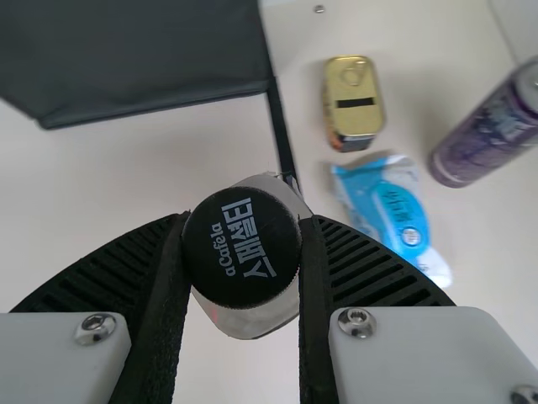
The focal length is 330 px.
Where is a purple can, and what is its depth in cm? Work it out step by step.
Position in the image: (487, 130)
Endpoints: (476, 107), (521, 153)
Span in the image = √((521 − 476)² + (153 − 107)²) = 64 px
True span ≈ 5.4 cm
Depth = focal length × true span / span in the image = 330 × 5.4 / 64 = 27.8 cm
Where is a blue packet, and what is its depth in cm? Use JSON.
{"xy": [395, 211], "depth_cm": 30.4}
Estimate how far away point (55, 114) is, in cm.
39.9
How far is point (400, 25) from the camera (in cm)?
43.7
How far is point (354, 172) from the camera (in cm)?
34.8
